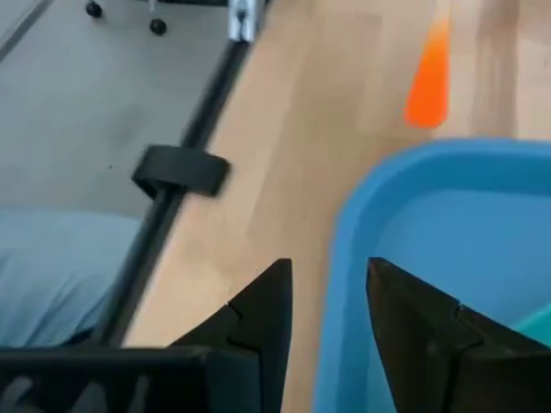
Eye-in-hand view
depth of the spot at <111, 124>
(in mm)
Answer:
Approx. 1322 mm
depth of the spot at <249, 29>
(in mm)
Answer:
Approx. 276 mm
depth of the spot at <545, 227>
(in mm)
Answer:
Approx. 181 mm
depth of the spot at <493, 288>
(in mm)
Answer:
Approx. 171 mm
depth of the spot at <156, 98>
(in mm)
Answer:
Approx. 1346 mm
